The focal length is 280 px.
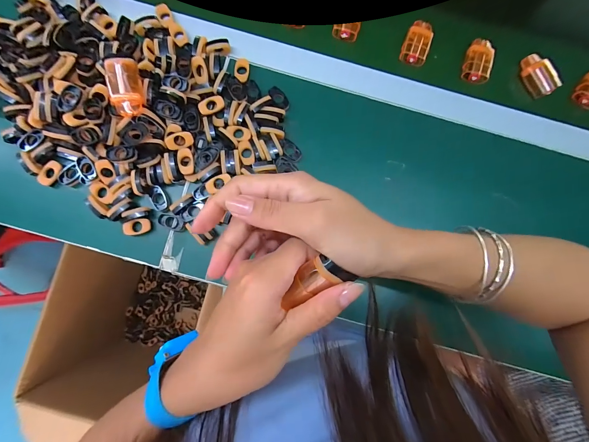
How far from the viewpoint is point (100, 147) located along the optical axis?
342 millimetres

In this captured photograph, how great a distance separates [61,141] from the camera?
0.33 metres

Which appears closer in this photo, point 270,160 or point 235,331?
point 235,331

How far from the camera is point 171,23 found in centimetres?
37.7

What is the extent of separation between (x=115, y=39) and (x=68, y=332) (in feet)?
2.18

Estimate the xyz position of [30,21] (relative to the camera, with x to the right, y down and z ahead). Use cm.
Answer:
(-33.7, -25.5, 35.4)

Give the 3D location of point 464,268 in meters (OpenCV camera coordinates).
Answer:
(0.117, 0.033, 0.191)

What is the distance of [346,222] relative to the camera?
0.514ft

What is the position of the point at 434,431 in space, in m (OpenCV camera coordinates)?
(0.078, 0.117, 0.154)

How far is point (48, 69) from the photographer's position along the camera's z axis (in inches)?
13.30

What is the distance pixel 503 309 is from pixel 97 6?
0.60 metres

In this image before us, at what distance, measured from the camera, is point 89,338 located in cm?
70.6

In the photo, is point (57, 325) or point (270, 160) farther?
point (57, 325)

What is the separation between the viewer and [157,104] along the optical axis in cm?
34.6

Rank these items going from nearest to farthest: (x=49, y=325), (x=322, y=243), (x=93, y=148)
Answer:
(x=322, y=243)
(x=93, y=148)
(x=49, y=325)

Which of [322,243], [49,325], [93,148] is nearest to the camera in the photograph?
[322,243]

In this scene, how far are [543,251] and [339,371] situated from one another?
0.642 feet

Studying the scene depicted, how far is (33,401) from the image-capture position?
616 millimetres

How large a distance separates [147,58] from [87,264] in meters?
0.55

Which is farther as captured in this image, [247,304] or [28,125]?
[28,125]

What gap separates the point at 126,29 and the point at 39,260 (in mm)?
1220

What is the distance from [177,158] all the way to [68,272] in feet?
1.71

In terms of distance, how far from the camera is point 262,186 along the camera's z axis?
0.18 meters
